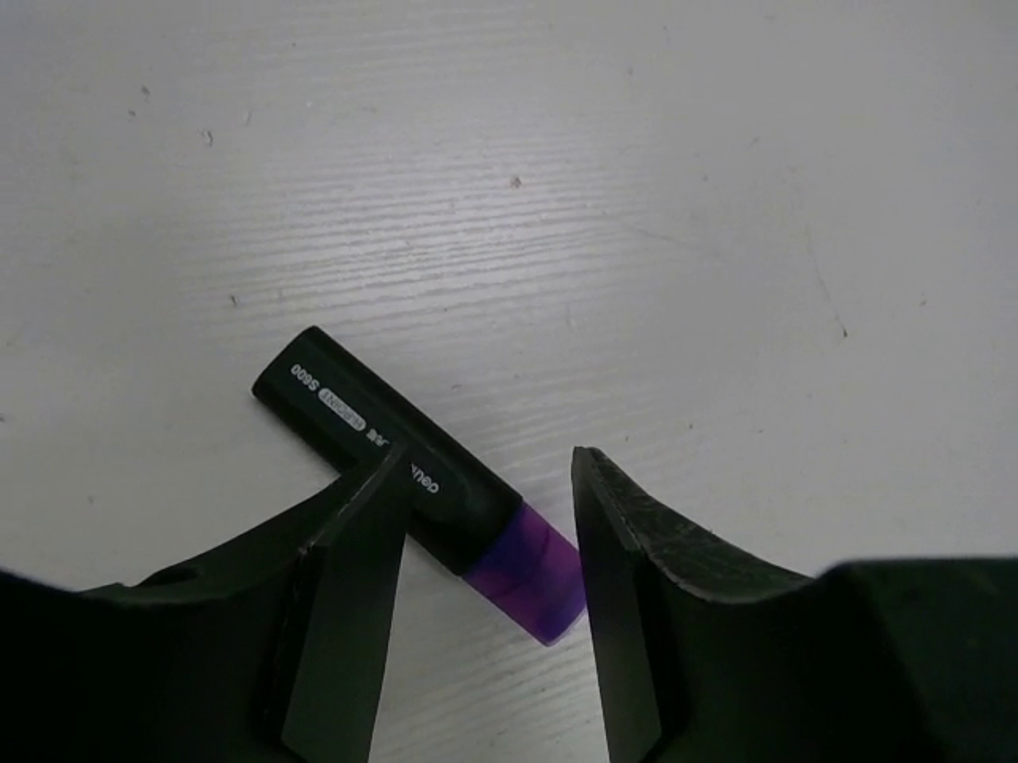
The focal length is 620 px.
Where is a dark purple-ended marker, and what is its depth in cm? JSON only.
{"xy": [471, 520], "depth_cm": 16.0}
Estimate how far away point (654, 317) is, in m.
0.194
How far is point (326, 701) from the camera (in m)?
0.086
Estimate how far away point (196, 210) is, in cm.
16.3
